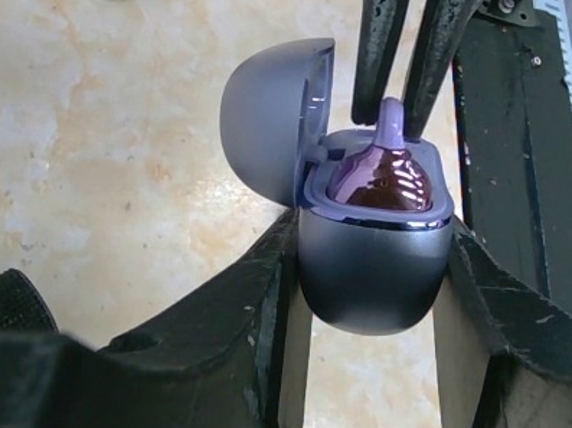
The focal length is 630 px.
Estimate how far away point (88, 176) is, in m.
0.320
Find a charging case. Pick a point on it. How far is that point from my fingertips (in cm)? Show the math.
Where the fingertips would meet: at (370, 229), depth ≈ 14.9 cm
Charging case: at (371, 250), depth ≈ 10.0 cm
Forward = object depth − fingertip depth = 10.0 − 14.9 = -4.9 cm
Right of the fingertips ≈ 0.0 cm
Down from the fingertips ≈ -0.3 cm
Distance = √(forward² + right² + down²) = √((-4.9)² + 0.0² + (-0.3)²) = 4.9 cm
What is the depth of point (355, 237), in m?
0.100
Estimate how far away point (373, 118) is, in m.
0.115
